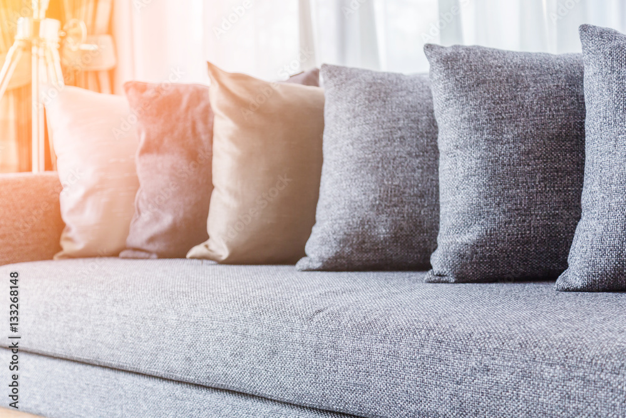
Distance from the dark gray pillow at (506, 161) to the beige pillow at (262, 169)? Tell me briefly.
Around 1.9 ft.

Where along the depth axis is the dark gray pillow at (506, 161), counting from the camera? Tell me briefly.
5.5 ft, roughly.

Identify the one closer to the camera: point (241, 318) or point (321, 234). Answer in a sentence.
That would be point (241, 318).

